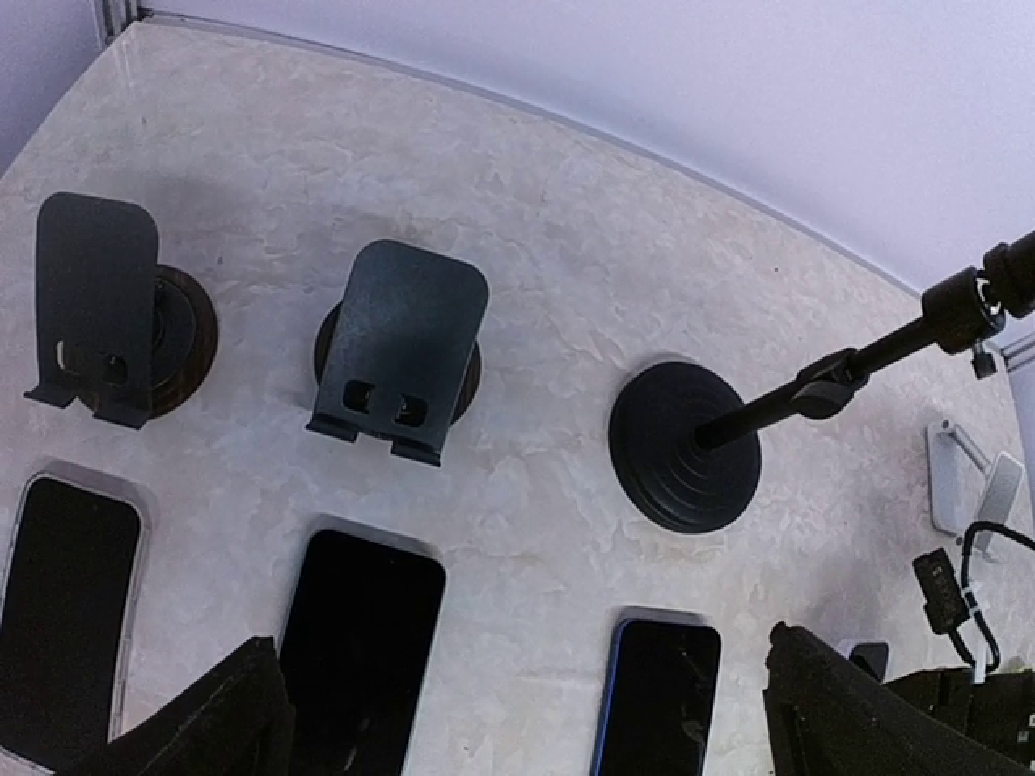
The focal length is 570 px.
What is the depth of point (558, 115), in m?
0.469
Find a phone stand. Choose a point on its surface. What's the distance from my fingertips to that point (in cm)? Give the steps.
Where the fingertips would meet: pixel (526, 671), depth ~ 9.4 cm
Phone stand: pixel (397, 359), depth ~ 27.4 cm
Forward = object depth - fingertip depth = 27.4 - 9.4 = 18.0 cm
Right of the fingertips ~ -6.1 cm
Down from the fingertips ~ -6.5 cm
Total distance = sqrt(forward**2 + right**2 + down**2) = sqrt(18.0**2 + (-6.1)**2 + (-6.5)**2) = 20.1 cm
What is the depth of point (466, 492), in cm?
30.2
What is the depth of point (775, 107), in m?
0.419
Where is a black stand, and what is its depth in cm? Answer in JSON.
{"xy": [684, 432], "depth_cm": 34.2}
